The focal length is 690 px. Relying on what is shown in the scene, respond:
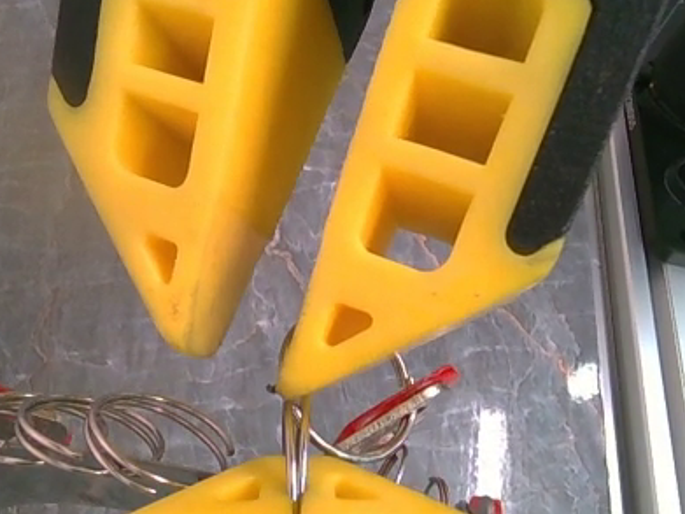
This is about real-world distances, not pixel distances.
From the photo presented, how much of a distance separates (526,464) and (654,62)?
0.218 metres

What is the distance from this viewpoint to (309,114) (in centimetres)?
11.1

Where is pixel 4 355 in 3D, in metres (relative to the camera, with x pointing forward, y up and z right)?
(0.243, -0.036, -0.123)

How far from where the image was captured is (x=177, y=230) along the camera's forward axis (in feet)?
0.279

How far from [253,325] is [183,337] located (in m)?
0.182

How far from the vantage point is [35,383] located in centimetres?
24.0

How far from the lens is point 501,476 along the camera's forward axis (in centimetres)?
25.9

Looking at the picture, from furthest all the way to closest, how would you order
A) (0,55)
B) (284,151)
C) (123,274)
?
(0,55)
(123,274)
(284,151)

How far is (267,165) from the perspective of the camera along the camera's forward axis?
98 mm

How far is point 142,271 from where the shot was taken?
87 mm

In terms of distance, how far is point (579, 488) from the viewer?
0.263 metres

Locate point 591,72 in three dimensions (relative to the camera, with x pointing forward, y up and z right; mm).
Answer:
(70, 18, 25)

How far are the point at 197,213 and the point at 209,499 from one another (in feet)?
0.110

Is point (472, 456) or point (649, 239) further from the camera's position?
point (649, 239)

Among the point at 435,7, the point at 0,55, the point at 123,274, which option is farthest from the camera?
the point at 0,55

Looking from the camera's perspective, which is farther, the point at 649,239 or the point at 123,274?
the point at 649,239

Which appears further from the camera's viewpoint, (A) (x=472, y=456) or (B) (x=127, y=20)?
(A) (x=472, y=456)

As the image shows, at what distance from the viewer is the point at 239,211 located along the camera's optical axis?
0.302ft

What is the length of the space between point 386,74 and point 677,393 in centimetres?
26.7

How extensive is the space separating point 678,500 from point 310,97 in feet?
0.781

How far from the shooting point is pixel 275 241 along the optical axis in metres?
0.290

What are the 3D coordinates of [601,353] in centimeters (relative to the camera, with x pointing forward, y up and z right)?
(29.5, -4.0, 10.7)

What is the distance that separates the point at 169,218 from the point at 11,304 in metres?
0.199
